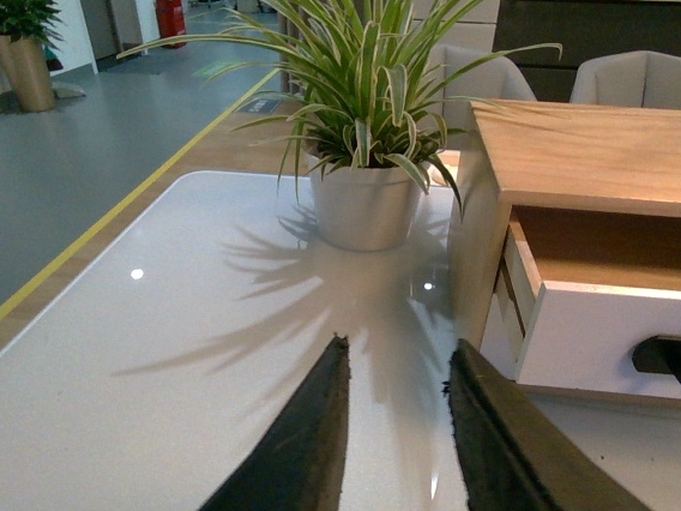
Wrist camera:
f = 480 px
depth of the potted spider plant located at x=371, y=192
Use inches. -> 23.0 inches
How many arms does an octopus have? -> Eight arms
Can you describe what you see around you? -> I see a glossy white table with a spider plant in a pale pot and a small wooden cabinet whose white-fronted drawer is pulled open. My two dark gripper fingers reach in from the bottom of the view. Behind the table there are light grey chairs, and to the left is a grey floor with a yellow line and another potted plant.
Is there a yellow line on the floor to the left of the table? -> Yes, a yellow line runs along the floor to the left of the table.
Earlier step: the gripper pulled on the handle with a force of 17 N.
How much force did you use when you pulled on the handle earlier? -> I pulled on the handle with a force of 17 N.
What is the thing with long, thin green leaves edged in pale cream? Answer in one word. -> Plant
